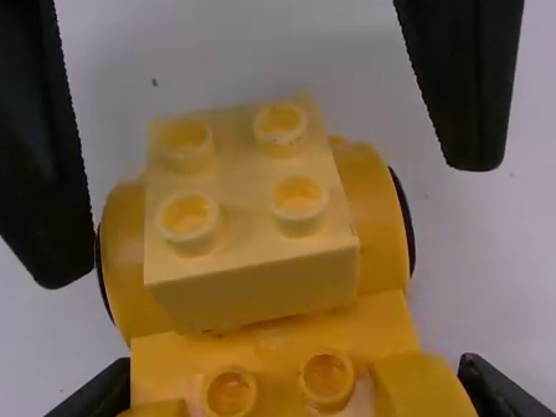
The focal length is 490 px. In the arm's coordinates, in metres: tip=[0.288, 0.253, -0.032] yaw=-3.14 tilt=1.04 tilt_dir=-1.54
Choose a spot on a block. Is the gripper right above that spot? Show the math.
Block: pixel (250, 232)
Spot straight below the gripper: (297, 385)
Error right in the picture ≈ -0.006 m
Error up in the picture ≈ 0.015 m
Picture right, in the arm's axes = (cos(yaw), sin(yaw)) = (cos(-3.14), sin(-3.14)) = (-1.000, -0.002)
Picture up, in the arm's axes = (-sin(yaw), cos(yaw)) = (0.002, -1.000)
Move = error right × picture right + error up × picture up = -0.006 × (-1.000, -0.002) + 0.015 × (0.002, -1.000) = (0.006, -0.015) m
Goal = tip + move = (0.288, 0.253) + (0.006, -0.015) = (0.294, 0.238) m
Length of the move = √(0.006² + (-0.015)²) = 0.016 m
Lined up (within 0.02 m)? 0.016 < 0.02, so yes
